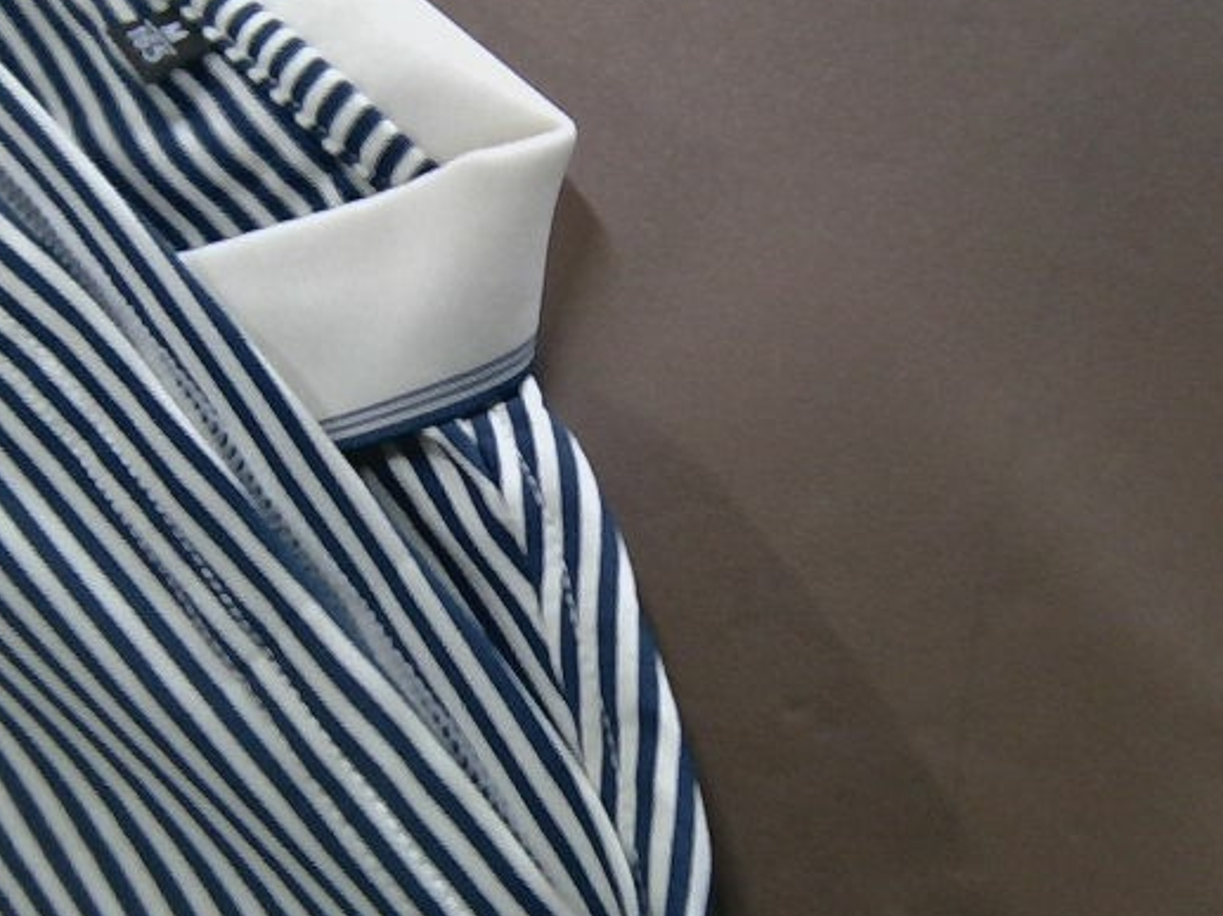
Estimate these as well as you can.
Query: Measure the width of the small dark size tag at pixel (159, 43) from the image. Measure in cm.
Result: 1.2 centimetres
